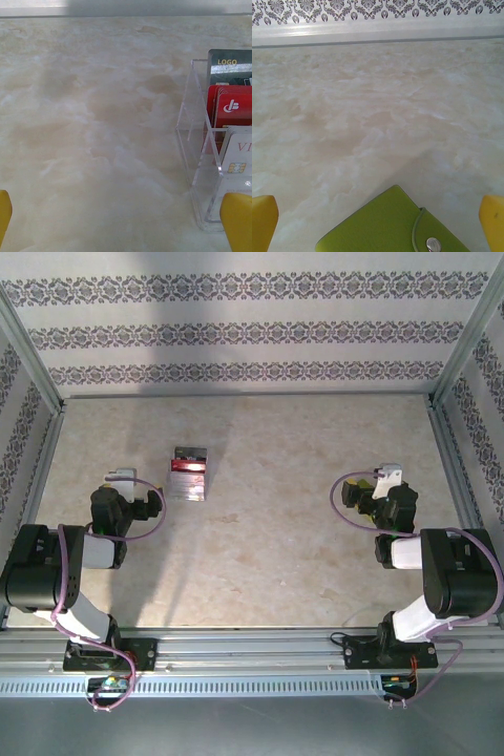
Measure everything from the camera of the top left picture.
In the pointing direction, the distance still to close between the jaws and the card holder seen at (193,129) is 117 mm.
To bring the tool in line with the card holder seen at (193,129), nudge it right.
